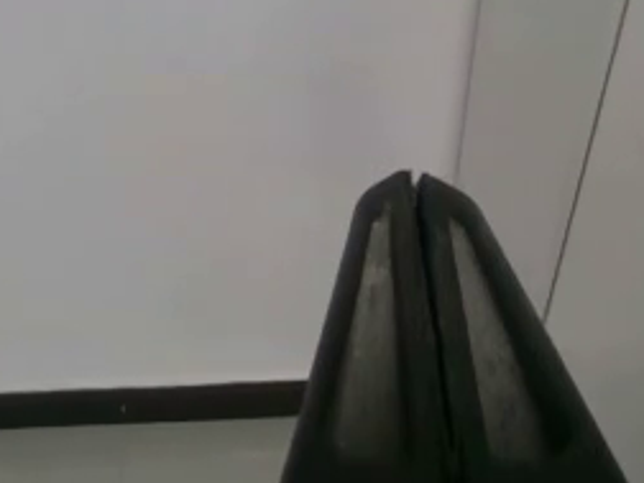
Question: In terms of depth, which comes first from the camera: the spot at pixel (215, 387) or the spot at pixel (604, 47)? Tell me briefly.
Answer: The spot at pixel (604, 47), I think.

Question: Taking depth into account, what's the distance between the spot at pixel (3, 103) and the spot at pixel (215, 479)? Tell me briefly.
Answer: Approximately 54.5 cm.

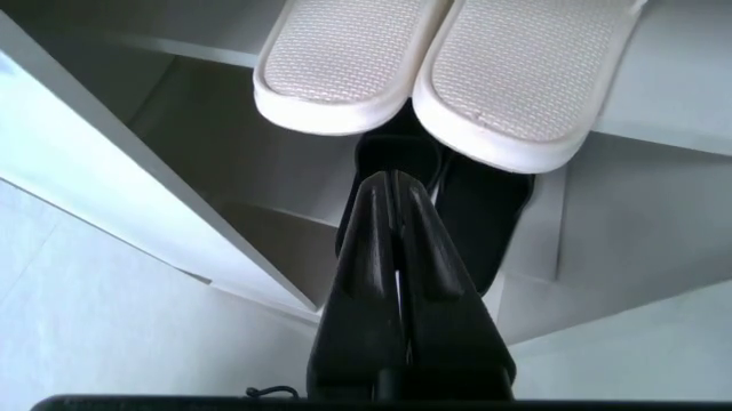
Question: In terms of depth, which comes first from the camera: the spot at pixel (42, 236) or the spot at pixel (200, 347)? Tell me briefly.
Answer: The spot at pixel (200, 347), I think.

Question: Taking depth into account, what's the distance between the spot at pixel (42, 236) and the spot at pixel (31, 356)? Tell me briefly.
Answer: Approximately 28.2 cm.

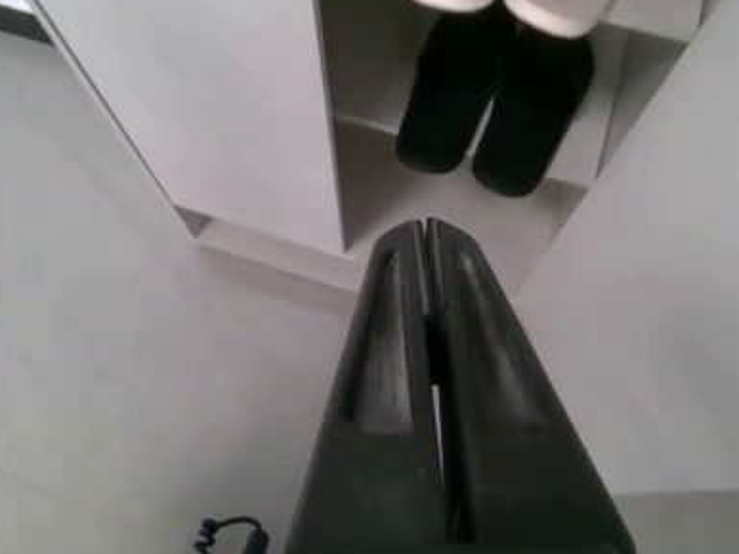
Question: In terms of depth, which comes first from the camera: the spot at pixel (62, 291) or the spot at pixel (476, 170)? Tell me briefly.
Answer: The spot at pixel (476, 170), I think.

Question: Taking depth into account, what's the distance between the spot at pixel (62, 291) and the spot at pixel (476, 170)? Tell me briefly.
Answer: Approximately 74.6 cm.

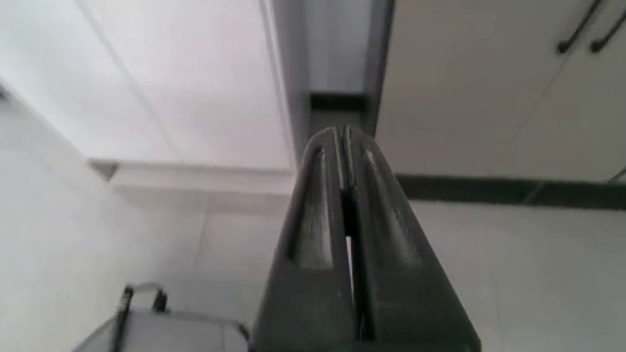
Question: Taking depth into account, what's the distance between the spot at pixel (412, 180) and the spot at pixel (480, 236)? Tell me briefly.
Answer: Approximately 22.3 cm.

